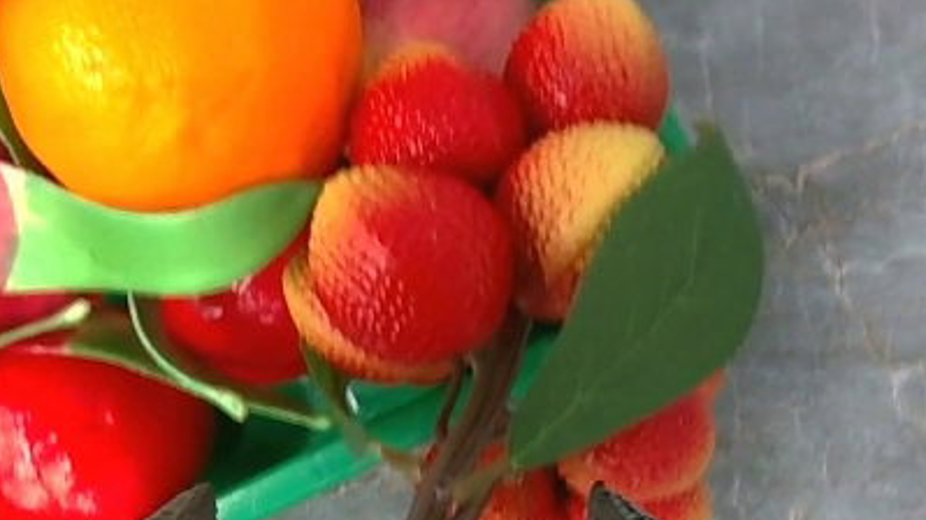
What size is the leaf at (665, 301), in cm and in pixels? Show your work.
Physical span ~ 6.3 cm
Edges: (595, 444), (735, 163)
Span in the image = sqrt((735 - 595)**2 + (444 - 163)**2) = 314 px
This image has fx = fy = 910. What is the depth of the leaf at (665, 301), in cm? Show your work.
Depth = focal length * physical span / span in the image = 910 * 6.3 / 314 = 18.3 cm
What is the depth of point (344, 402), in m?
0.217
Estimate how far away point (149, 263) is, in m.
0.188
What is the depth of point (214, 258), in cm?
18.3
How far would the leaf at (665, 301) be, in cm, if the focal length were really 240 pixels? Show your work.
Depth = focal length * physical span / span in the image = 240 * 6.3 / 314 = 4.8 cm
